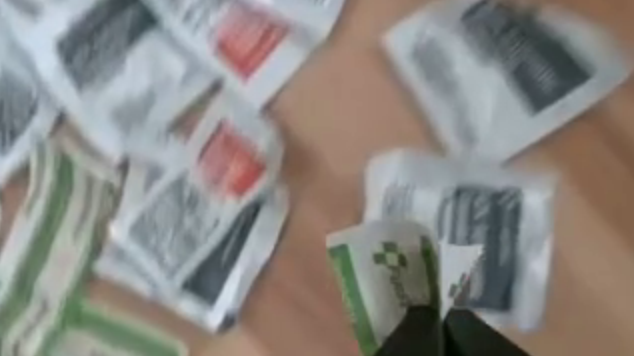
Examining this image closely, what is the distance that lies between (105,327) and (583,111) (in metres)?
0.161

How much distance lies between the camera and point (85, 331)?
0.216 m

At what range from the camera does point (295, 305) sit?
19.6cm

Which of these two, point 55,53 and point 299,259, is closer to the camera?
point 299,259

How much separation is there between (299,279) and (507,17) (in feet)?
0.319

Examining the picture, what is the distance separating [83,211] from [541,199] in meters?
0.144

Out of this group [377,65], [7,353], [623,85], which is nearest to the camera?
[623,85]

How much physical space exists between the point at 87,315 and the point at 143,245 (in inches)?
1.23

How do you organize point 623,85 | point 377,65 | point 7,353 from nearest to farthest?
point 623,85, point 377,65, point 7,353

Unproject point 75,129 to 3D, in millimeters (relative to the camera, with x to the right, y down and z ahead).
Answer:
(-77, -15, 220)

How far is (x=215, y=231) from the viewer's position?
7.98 inches

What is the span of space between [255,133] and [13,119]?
0.280 ft

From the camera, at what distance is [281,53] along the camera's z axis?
203 mm

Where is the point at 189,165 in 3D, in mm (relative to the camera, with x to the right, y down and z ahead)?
(-39, -4, 207)

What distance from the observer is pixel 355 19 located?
198 mm

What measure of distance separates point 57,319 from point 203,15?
0.357 feet

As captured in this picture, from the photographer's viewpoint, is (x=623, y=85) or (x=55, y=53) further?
(x=55, y=53)

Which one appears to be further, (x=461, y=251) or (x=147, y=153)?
(x=147, y=153)

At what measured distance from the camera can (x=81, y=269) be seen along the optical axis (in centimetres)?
21.8

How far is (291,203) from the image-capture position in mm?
199

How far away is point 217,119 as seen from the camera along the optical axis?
0.676ft

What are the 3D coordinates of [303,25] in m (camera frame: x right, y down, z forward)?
(-0.004, -0.045, 0.200)

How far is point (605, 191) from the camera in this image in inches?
6.78
